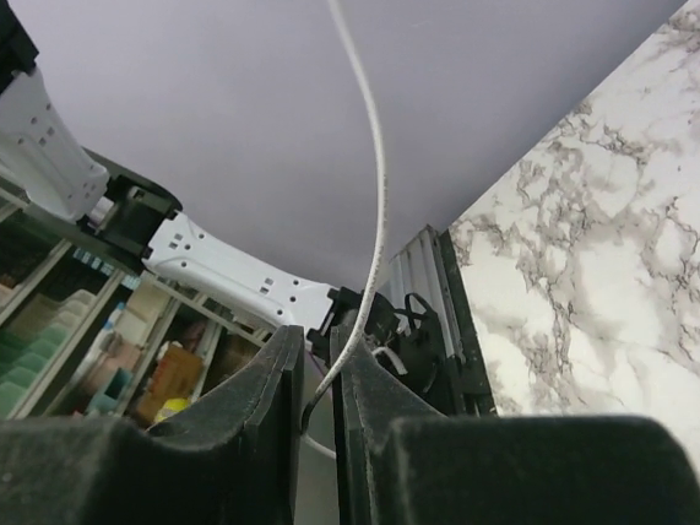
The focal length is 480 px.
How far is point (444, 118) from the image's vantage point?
668mm

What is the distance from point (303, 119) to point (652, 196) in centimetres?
43.6

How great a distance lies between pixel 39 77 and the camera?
33.0 cm

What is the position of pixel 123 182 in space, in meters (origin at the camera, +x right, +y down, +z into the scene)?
(-0.232, -0.082, 0.486)

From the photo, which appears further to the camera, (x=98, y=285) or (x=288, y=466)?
(x=98, y=285)

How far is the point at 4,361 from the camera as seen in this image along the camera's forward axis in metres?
1.924

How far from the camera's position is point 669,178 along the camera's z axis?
422 millimetres

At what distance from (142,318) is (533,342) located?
7.636 ft

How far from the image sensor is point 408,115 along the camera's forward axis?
0.669 m

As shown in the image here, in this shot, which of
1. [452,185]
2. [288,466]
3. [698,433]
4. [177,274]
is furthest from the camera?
[452,185]

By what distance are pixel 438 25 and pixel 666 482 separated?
25.92 inches

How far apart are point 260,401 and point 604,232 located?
1.466 ft

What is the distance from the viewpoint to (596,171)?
1.665ft

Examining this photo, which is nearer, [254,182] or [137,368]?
[254,182]

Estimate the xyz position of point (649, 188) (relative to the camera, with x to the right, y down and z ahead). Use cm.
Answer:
(26.8, -6.6, 43.5)

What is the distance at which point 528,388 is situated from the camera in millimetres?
421

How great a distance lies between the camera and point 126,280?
8.262 feet

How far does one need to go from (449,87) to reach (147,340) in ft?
7.020

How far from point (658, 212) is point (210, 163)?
1.849ft

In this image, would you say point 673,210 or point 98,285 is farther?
point 98,285

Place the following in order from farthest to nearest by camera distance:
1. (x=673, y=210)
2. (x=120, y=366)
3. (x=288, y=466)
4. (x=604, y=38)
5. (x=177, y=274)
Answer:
(x=120, y=366) → (x=604, y=38) → (x=177, y=274) → (x=673, y=210) → (x=288, y=466)

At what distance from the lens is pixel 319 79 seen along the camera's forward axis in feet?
2.109

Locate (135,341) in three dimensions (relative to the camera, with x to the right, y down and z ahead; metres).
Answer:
(-1.045, 0.385, 2.299)
